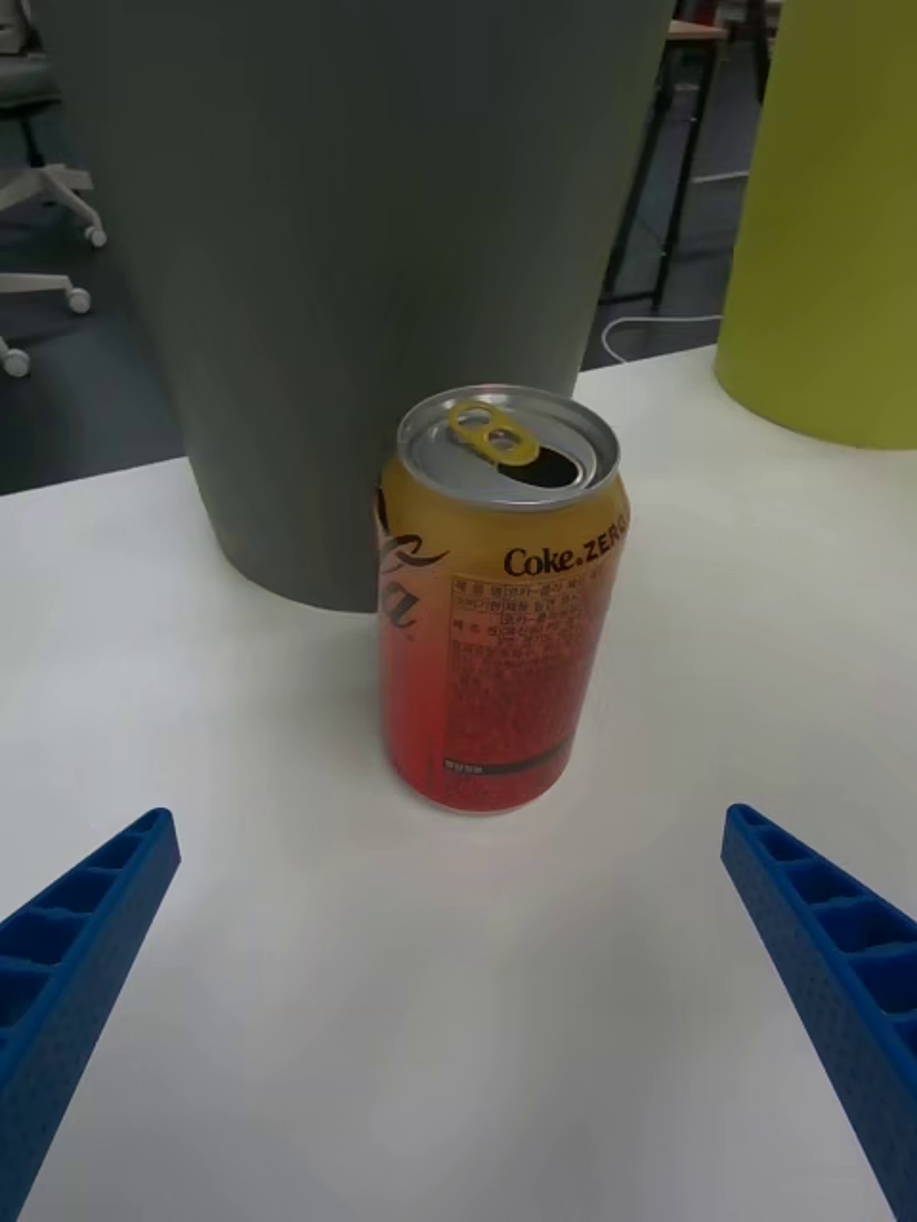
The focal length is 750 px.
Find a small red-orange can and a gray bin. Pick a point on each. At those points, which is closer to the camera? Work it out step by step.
Small red-orange can: at (501, 604), depth ≈ 18.1 cm
Gray bin: at (363, 268), depth ≈ 21.2 cm
Compare the depths: 18.1 < 21.2
Closer: small red-orange can
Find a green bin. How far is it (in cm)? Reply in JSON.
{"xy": [833, 231], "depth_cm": 37.0}
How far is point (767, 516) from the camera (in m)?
0.39
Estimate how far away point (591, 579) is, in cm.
18.5
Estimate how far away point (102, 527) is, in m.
0.36
